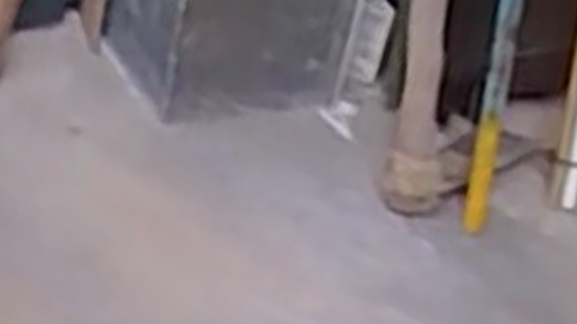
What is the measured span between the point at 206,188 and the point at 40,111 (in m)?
0.210

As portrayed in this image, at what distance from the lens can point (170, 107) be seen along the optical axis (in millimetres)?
1760

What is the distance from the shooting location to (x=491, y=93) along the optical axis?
168.8 centimetres

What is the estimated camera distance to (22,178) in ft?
5.350

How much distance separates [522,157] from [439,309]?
294mm

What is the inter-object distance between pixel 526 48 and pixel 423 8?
12.92 inches

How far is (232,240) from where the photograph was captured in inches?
63.81

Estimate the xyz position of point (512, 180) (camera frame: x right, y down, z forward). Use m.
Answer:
(0.266, 0.022, 1.820)

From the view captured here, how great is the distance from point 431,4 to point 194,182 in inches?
13.14

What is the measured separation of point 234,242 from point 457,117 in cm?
35.6

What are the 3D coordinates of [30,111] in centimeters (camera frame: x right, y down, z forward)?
(-29.3, -5.7, 168.4)

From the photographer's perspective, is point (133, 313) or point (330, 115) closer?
point (133, 313)

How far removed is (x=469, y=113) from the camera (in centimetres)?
185.5

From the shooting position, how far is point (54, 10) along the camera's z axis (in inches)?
70.15

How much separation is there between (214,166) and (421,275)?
26.0cm

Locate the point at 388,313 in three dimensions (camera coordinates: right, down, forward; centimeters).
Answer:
(10.2, 15.6, 157.0)

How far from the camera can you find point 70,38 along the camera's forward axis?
1.783m

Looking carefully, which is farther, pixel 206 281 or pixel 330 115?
pixel 330 115

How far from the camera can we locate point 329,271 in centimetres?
160.1

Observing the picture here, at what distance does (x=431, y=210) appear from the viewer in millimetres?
1706
